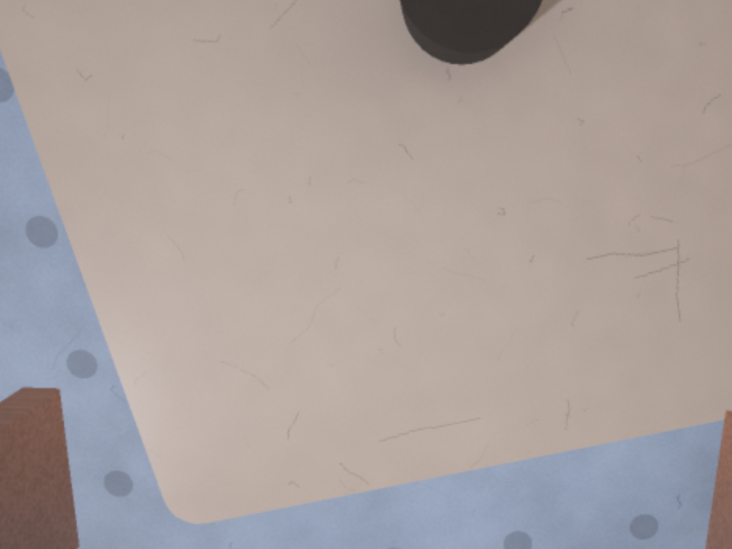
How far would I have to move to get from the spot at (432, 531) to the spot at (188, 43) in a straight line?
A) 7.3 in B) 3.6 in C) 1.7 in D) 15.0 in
A)
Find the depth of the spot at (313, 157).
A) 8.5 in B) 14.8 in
A)
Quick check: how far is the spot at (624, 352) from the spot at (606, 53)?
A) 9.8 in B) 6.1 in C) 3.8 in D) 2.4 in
C)
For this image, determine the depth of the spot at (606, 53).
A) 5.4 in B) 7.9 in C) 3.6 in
B)
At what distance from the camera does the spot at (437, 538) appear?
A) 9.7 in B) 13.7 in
A)
